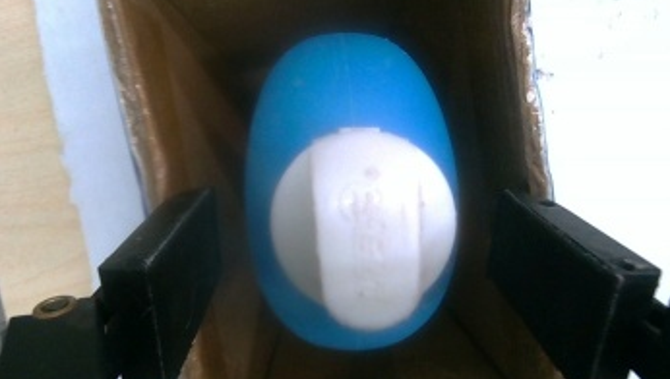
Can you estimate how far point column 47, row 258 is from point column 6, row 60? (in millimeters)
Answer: 139
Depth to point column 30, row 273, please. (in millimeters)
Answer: 283
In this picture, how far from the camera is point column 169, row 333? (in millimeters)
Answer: 72
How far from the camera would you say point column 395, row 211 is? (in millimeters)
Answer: 80
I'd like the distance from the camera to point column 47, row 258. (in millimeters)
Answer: 282
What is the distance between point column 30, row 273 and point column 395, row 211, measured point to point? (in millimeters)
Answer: 311
